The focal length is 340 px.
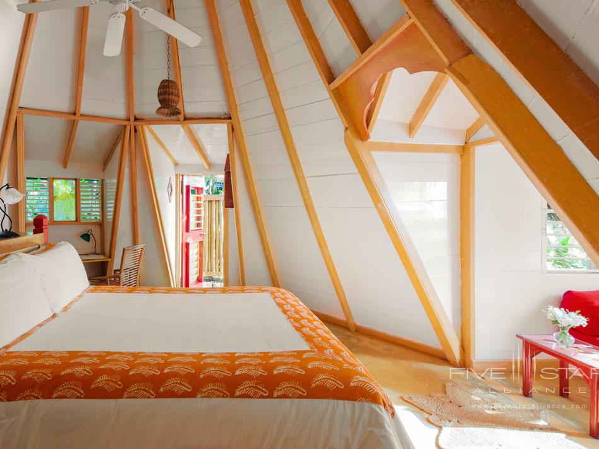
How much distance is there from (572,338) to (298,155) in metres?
2.56

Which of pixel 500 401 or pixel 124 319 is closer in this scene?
pixel 124 319

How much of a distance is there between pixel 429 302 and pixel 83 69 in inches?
162

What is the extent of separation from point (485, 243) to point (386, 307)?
42.3 inches

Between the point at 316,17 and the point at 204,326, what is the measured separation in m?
2.18

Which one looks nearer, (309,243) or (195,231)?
(309,243)

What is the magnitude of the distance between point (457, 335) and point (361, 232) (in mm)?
1262

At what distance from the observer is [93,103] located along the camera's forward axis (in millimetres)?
3805

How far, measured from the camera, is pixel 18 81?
10.7 feet

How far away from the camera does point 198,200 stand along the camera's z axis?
261 inches

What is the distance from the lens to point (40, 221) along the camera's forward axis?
9.10 feet

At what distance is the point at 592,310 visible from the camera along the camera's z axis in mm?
2655

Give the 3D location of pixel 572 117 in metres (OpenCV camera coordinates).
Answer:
(0.67, -0.26, 0.83)

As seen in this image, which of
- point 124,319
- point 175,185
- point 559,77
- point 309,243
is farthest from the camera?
point 175,185

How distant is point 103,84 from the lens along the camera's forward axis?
3724 millimetres

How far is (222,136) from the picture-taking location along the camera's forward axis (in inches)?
183

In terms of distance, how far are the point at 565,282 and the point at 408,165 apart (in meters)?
1.73

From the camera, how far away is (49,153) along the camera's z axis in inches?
165

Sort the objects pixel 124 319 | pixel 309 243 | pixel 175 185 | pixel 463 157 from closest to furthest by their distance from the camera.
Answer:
pixel 124 319, pixel 463 157, pixel 309 243, pixel 175 185

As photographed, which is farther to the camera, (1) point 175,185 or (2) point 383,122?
(1) point 175,185

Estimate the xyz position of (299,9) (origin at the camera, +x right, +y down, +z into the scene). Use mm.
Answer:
(3, -1568, 2466)

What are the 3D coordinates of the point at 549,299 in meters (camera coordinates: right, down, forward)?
(2.19, 0.66, 2.94)

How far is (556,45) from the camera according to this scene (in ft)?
2.84
